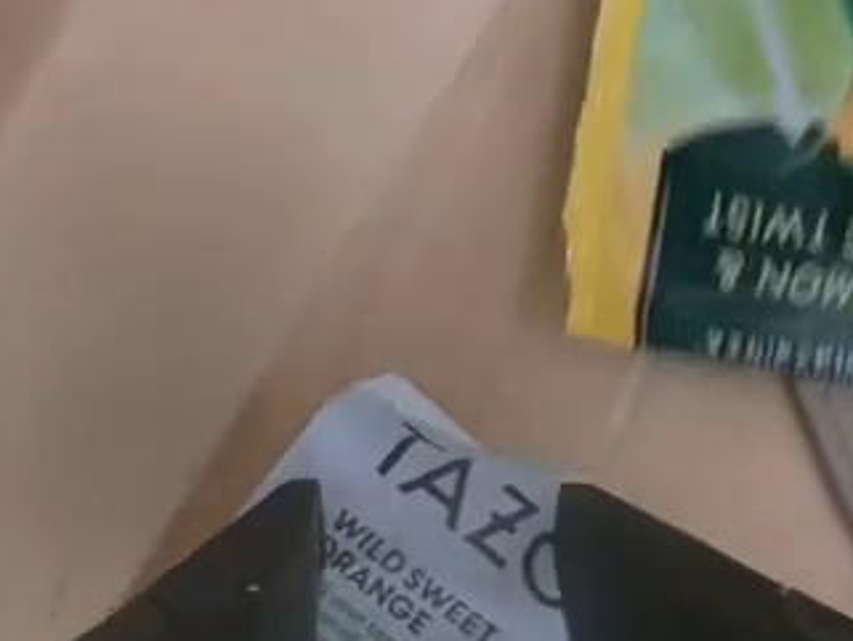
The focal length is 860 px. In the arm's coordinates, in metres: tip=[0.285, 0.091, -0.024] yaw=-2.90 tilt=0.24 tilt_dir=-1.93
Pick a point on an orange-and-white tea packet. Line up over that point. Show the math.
Orange-and-white tea packet: at (423, 634)
Where the gripper would land: (445, 518)
Gap right in the image ≈ -0.005 m
Gap up in the image ≈ -0.010 m
Image right, in the arm's axes = (cos(yaw), sin(yaw)) = (cos(-2.90), sin(-2.90)) = (-0.971, -0.239)
Image up, in the arm's axes = (-sin(yaw), cos(yaw)) = (0.239, -0.971)
Move = gap right × image right + gap up × image up = -0.005 × (-0.971, -0.239) + (-0.010) × (0.239, -0.971) = (0.002, 0.011) m
New position = tip + move = (0.285, 0.091) + (0.002, 0.011) = (0.287, 0.102) m
Distance to move = √(0.002² + 0.011²) = 0.011 m
Lined up to begin with (within 0.02 m)? 0.011 < 0.02, so yes
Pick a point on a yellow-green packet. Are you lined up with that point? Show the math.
Yellow-green packet: at (838, 128)
Where the gripper would land: (445, 518)
Gap right in the image ≈ 0.038 m
Gap up in the image ≈ 0.047 m
Image right, in the arm's axes = (cos(yaw), sin(yaw)) = (cos(-2.90), sin(-2.90)) = (-0.971, -0.239)
Image up, in the arm's axes = (-sin(yaw), cos(yaw)) = (0.239, -0.971)
Move = gap right × image right + gap up × image up = 0.038 × (-0.971, -0.239) + 0.047 × (0.239, -0.971) = (-0.026, -0.055) m
New position = tip + move = (0.285, 0.091) + (-0.026, -0.055) = (0.259, 0.036) m
Distance to move = √((-0.026)² + (-0.055)²) = 0.061 m
Lined up (within 0.02 m)? 0.061 ≥ 0.02, so no
